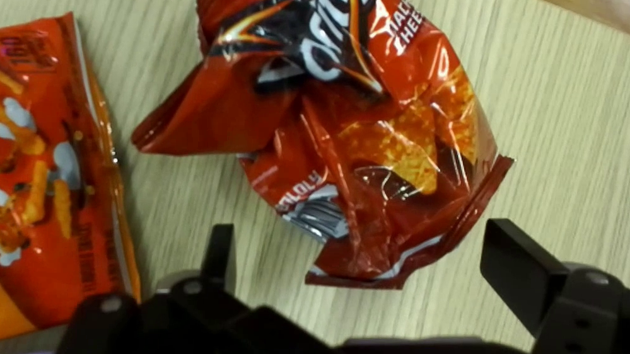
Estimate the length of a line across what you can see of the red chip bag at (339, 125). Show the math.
Physical size: about 12.2 cm
Endpoints: (198, 14), (469, 228)
Size in pixels = sqrt((469 - 198)^2 + (228 - 14)^2) = 345 px
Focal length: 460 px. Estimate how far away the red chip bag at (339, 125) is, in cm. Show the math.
Distance = focal length * physical size / size in pixels = 460 * 12.2 / 345 = 16.3 cm
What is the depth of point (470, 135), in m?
0.166
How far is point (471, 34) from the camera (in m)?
0.216
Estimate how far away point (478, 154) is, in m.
0.171
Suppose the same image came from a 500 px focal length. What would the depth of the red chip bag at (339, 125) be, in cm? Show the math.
Distance = focal length * physical size / size in pixels = 500 * 12.2 / 345 = 17.7 cm
